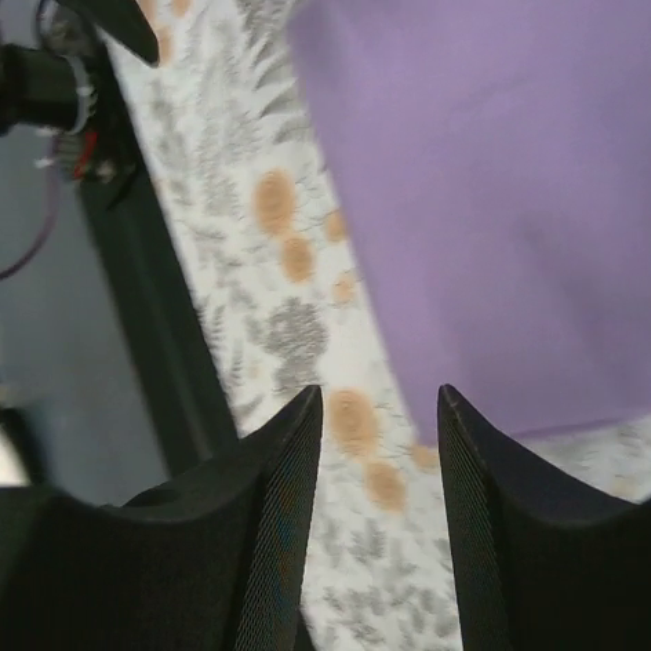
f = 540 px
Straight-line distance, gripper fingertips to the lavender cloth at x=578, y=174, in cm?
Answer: 12.5
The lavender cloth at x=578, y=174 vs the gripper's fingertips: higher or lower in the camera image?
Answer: higher
